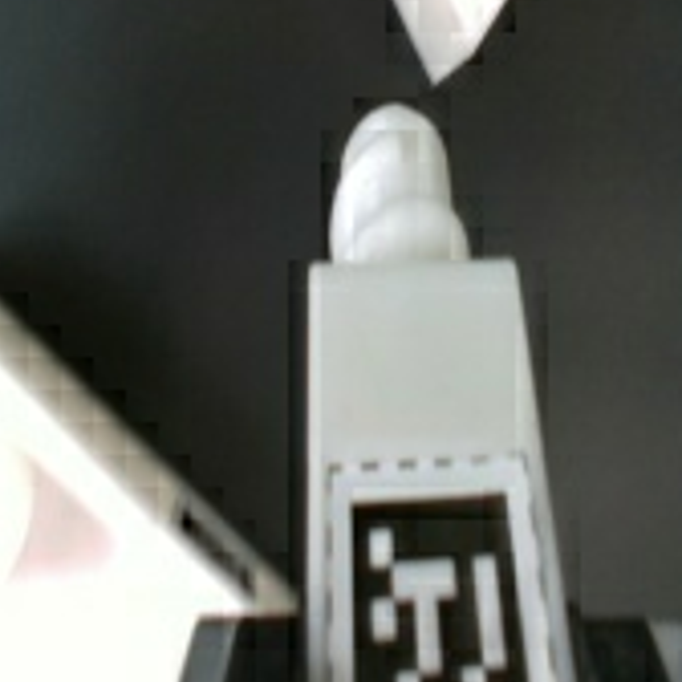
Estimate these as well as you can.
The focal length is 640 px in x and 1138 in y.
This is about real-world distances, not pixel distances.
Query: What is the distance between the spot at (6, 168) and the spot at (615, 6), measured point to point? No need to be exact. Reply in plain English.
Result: 176 millimeters or so.
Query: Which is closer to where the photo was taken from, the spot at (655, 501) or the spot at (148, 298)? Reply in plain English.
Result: I'd say the spot at (148, 298).
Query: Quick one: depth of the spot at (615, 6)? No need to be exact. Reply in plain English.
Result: It's roughly 196 millimeters from the lens.
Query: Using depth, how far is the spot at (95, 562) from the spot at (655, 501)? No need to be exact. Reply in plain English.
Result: It's about 173 millimeters.
